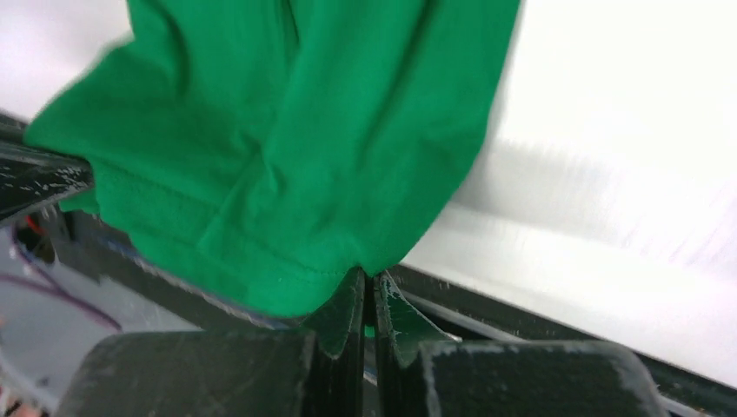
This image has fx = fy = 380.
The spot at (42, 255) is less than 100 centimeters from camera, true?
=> yes
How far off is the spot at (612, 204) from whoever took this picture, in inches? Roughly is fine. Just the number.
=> 6
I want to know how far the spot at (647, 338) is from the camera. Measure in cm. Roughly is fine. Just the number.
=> 17
